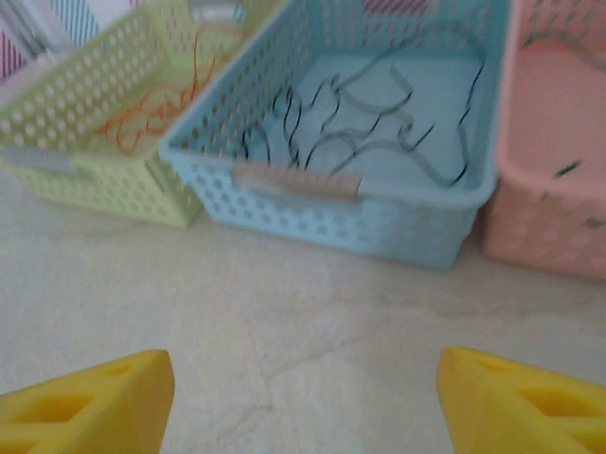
### The blue basket at (379, 222): left or right of the hand?
Right.

### Tell me whether the jaws would still fall short of the blue basket at (379, 222) once pushed 60 mm along their axis.
Yes.

